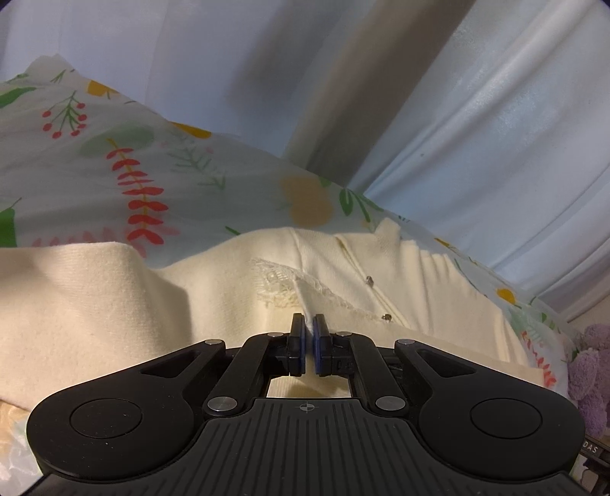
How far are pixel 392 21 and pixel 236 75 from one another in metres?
0.188

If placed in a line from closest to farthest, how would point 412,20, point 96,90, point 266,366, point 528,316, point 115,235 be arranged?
1. point 266,366
2. point 115,235
3. point 412,20
4. point 96,90
5. point 528,316

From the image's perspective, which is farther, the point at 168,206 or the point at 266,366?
the point at 168,206

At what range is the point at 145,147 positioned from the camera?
24.3 centimetres

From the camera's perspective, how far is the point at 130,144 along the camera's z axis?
23.6 cm

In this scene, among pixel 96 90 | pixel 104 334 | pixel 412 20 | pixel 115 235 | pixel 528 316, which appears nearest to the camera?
pixel 104 334

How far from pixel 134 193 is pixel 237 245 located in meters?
0.104

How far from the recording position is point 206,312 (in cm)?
18.2

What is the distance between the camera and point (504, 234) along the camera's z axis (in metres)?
0.432

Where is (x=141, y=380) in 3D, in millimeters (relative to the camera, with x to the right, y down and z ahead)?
(-45, 35, 63)

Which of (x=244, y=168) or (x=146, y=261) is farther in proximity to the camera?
(x=244, y=168)

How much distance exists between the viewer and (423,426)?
0.050m

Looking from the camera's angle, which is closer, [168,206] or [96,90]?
[168,206]

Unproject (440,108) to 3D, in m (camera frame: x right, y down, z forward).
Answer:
(0.166, -0.179, 0.291)

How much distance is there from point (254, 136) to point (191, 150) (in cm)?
10.3

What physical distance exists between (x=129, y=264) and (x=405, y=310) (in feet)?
0.787

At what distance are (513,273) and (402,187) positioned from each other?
34.5 cm

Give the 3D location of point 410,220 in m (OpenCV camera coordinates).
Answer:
(0.168, -0.053, 0.438)

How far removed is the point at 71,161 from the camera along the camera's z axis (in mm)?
192

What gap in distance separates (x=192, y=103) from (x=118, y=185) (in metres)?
0.169

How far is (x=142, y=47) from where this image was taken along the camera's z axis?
244 mm

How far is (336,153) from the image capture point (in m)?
0.361

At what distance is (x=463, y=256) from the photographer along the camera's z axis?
0.456 metres
